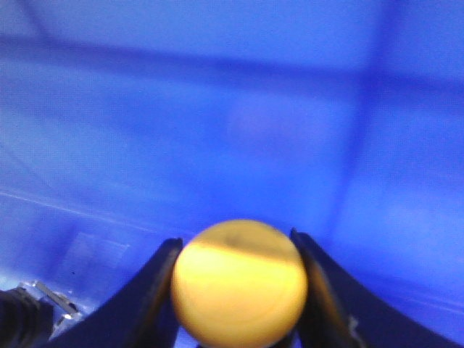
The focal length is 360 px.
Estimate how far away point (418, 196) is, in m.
0.112
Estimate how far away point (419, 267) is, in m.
0.147
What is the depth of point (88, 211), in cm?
20.2
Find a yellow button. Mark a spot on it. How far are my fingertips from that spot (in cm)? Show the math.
Where the fingertips would meet: pixel (238, 263), depth ~ 11.7 cm
Yellow button: pixel (239, 286), depth ~ 8.6 cm
Ahead = object depth - fingertip depth = 8.6 - 11.7 = -3.1 cm
Right of the fingertips ~ -0.1 cm
Down from the fingertips ~ -0.3 cm
Straight-line distance = sqrt(ahead**2 + right**2 + down**2) = sqrt((-3.1)**2 + (-0.1)**2 + (-0.3)**2) = 3.1 cm
